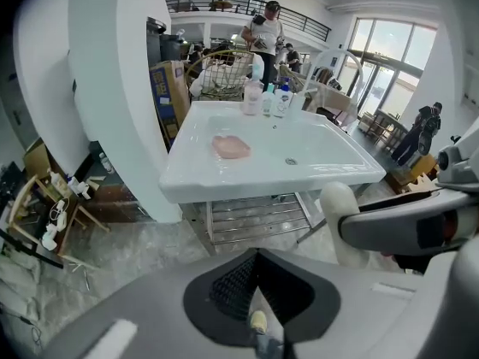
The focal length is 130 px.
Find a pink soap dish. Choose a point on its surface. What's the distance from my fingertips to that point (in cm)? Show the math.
Where the fingertips would meet: at (264, 245), depth ≈ 11.0 cm
Pink soap dish: at (230, 146), depth ≈ 33.6 cm
Ahead = object depth - fingertip depth = 33.6 - 11.0 = 22.6 cm
Right of the fingertips ≈ -7.6 cm
Down from the fingertips ≈ -15.9 cm
Distance = √(ahead² + right² + down²) = √(22.6² + (-7.6)² + (-15.9)²) = 28.7 cm
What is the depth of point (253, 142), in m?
0.556
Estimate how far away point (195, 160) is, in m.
0.253
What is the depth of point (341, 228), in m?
0.096
